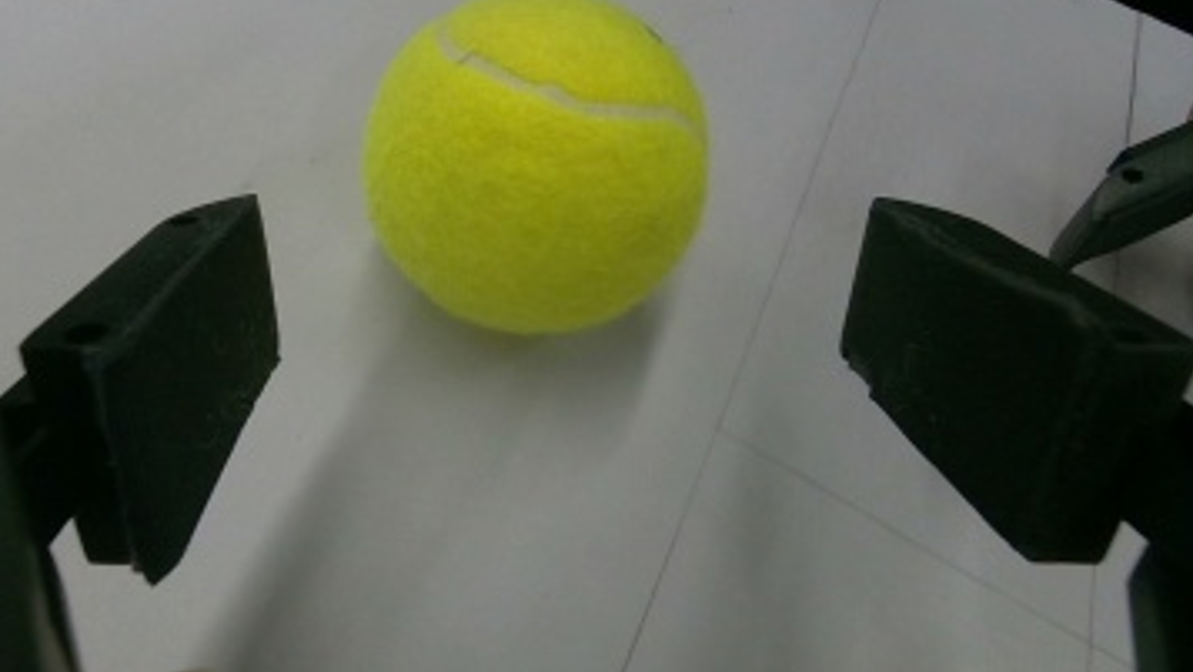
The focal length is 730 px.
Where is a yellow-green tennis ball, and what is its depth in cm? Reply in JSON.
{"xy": [536, 125], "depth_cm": 11.1}
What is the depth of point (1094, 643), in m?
0.158
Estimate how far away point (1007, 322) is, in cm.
7.3
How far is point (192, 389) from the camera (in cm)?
8.0
